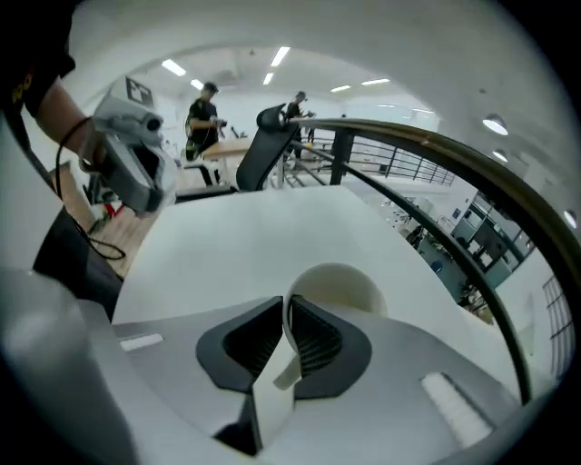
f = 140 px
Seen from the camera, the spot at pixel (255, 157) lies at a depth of 865mm.
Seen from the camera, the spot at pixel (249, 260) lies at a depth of 222mm.
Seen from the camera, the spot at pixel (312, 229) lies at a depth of 285mm.
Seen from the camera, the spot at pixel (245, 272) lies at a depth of 205mm.
